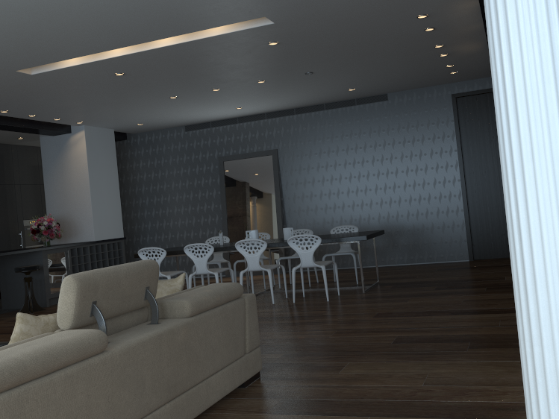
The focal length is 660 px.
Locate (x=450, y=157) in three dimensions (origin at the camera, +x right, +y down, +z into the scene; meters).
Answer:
(2.87, -0.88, 11.25)

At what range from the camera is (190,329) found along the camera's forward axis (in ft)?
12.2

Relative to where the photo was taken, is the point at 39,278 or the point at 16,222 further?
the point at 16,222

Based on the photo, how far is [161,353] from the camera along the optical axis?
340 cm

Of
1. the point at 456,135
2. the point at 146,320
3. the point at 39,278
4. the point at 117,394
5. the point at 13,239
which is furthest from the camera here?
the point at 13,239

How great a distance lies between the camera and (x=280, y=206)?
39.9 feet

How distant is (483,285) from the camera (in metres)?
8.20

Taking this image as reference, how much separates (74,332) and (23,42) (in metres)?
4.20

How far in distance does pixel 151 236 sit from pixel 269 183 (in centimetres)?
277

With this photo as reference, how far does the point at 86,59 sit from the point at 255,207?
5612 mm

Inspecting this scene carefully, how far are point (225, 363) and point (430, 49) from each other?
5.72m

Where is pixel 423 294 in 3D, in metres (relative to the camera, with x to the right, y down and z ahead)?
(1.70, 1.00, 7.92)

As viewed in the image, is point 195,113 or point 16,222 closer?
point 195,113

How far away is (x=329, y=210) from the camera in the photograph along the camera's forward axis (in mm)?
11982

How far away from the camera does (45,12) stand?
5.42m

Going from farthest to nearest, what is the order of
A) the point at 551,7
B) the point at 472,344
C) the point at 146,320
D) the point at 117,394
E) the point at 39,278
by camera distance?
1. the point at 39,278
2. the point at 472,344
3. the point at 146,320
4. the point at 117,394
5. the point at 551,7

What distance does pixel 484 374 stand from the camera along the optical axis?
13.9ft

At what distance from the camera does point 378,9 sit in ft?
21.1

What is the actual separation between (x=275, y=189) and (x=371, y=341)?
690 cm

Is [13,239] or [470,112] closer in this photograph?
[470,112]

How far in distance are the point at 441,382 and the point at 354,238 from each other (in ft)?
14.1

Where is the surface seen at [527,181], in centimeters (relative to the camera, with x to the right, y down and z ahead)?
(47, -5, 128)

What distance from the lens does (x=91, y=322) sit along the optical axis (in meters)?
3.23
